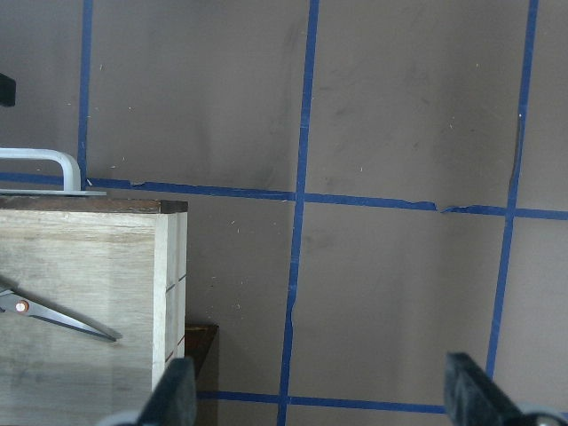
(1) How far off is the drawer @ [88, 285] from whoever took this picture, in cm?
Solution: 35.0
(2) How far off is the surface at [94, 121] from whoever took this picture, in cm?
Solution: 45.2
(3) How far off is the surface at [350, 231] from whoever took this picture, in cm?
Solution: 46.5
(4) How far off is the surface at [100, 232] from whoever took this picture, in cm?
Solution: 35.1
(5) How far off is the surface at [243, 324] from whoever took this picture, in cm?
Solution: 47.6
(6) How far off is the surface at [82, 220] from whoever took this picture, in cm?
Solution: 35.0
